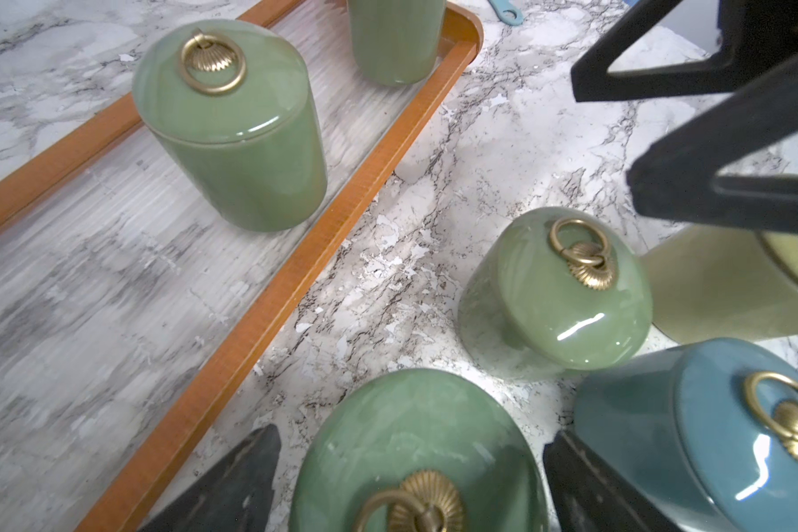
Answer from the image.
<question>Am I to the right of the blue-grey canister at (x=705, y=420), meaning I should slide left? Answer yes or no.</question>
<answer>no</answer>
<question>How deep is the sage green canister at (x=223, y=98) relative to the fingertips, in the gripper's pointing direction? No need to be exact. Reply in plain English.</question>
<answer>For the fingertips to be even with the sage green canister at (x=223, y=98), the arm must advance 8 centimeters.</answer>
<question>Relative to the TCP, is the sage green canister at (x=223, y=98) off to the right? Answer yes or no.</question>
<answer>no</answer>
